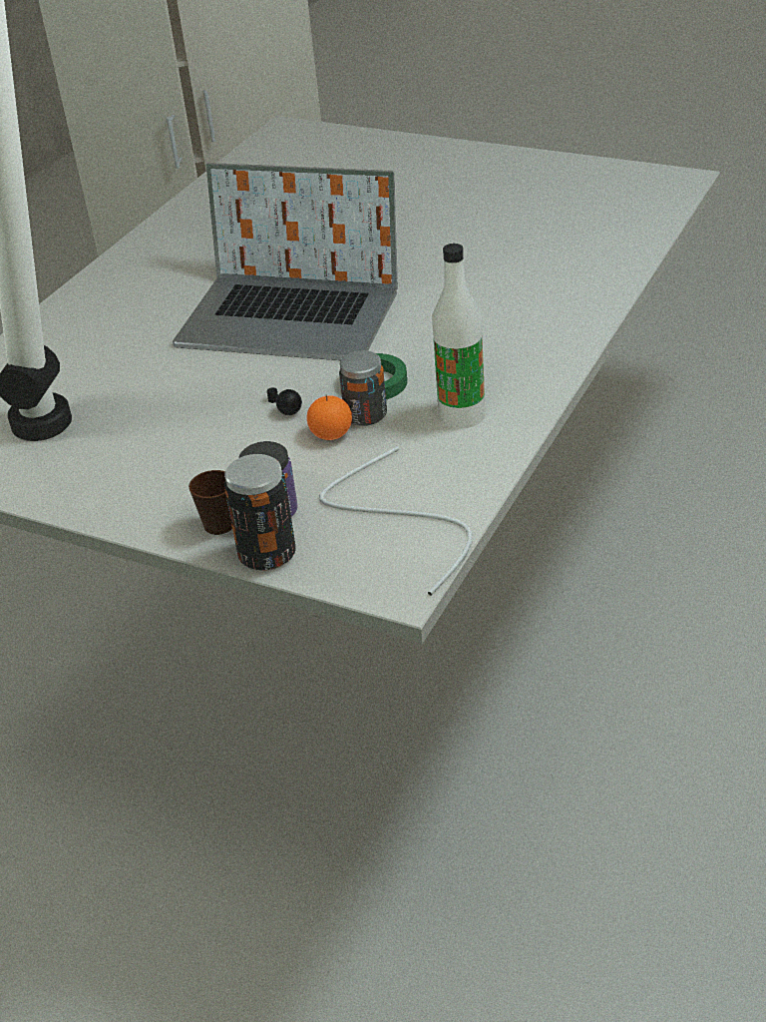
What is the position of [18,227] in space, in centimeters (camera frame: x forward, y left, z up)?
(205.5, 54.2, 42.2)

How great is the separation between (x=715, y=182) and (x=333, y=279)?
849mm

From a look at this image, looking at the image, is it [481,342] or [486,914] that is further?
[486,914]

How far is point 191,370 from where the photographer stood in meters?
2.409

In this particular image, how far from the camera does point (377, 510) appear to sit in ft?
6.732

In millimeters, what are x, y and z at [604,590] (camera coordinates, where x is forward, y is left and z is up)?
(2930, -470, -168)

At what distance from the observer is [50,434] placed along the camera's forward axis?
2.272 m

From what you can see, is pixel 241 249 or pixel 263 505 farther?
pixel 241 249

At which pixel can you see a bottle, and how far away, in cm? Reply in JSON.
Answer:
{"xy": [458, 347], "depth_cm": 211.4}

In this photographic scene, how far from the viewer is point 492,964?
88.66 inches

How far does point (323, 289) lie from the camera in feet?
8.430

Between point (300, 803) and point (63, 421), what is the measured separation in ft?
2.709

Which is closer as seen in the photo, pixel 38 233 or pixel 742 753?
pixel 742 753

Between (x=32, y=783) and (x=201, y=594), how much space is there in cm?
58.2

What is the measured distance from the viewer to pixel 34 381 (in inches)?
86.79

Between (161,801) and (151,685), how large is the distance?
1.022 feet

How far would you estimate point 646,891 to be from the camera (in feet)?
7.667

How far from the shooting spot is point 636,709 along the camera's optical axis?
2660 millimetres
